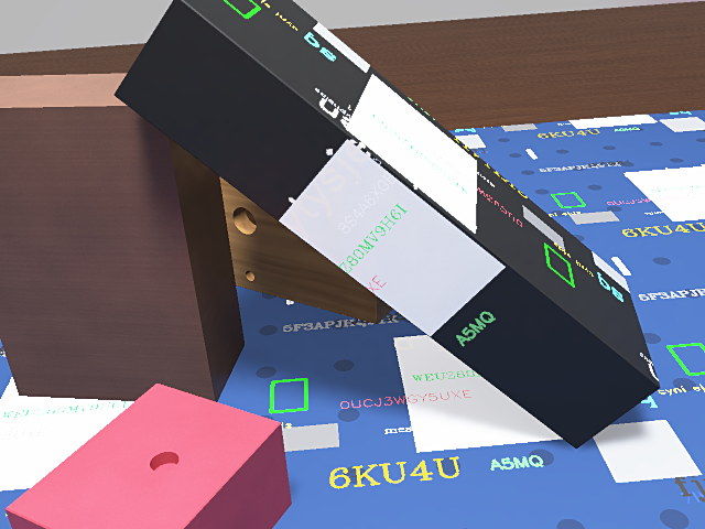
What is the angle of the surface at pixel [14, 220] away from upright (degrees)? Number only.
0

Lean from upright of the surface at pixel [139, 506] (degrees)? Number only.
90

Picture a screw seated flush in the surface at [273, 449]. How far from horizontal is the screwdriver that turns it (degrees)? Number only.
0

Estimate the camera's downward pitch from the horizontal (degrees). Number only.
28

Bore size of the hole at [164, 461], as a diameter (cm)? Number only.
1

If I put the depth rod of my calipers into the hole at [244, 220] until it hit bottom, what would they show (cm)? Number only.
1

